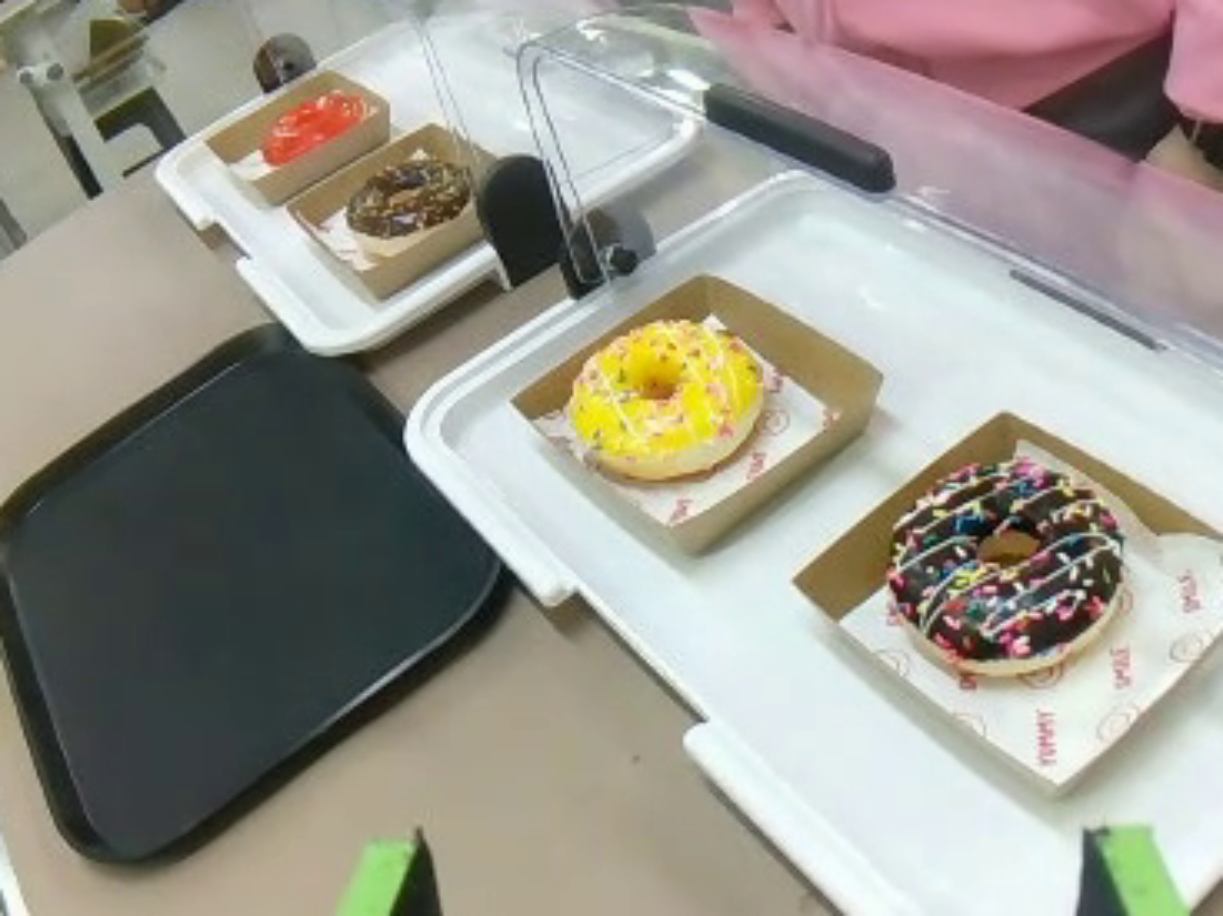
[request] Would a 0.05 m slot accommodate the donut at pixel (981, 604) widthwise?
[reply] No
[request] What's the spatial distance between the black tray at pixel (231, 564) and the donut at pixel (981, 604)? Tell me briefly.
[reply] Best guess: 0.397 m.
